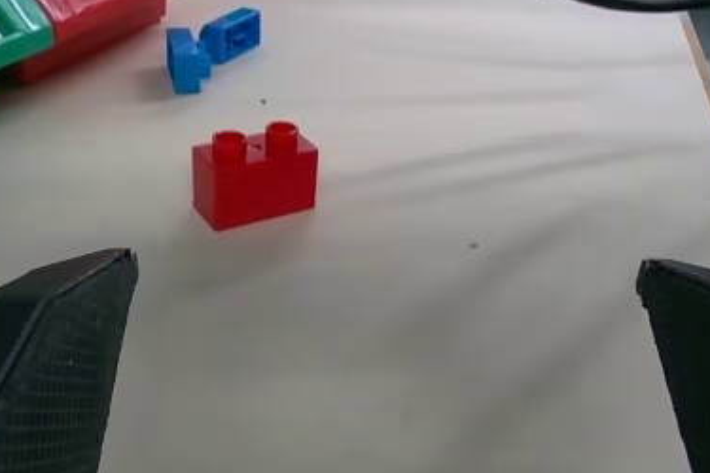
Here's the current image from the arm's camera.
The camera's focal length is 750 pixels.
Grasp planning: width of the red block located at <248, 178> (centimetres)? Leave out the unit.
2.4
